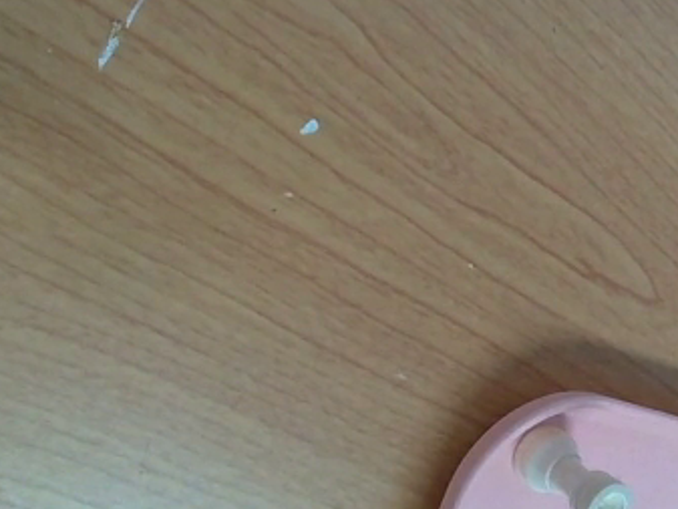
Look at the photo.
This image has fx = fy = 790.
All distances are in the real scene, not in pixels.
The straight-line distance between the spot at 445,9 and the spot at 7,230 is 0.098 metres.
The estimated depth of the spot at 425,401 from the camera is 0.191 metres.
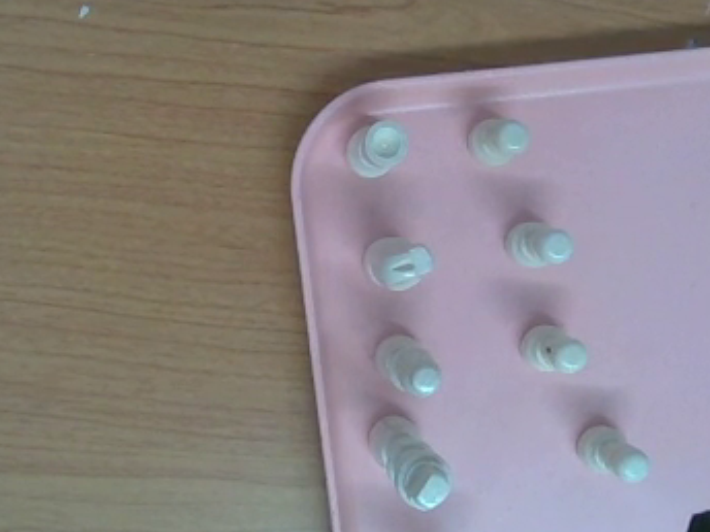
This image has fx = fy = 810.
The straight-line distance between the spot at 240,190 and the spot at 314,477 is 0.101 metres.
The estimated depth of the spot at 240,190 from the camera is 0.269 metres.
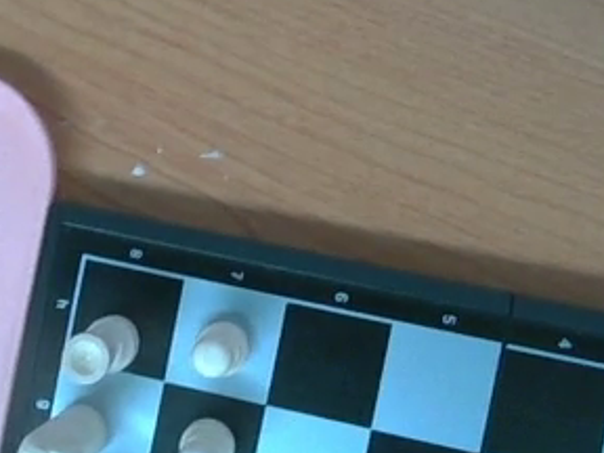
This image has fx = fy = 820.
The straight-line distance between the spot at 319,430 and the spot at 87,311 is 0.079 metres.
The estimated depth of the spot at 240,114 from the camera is 0.263 metres.
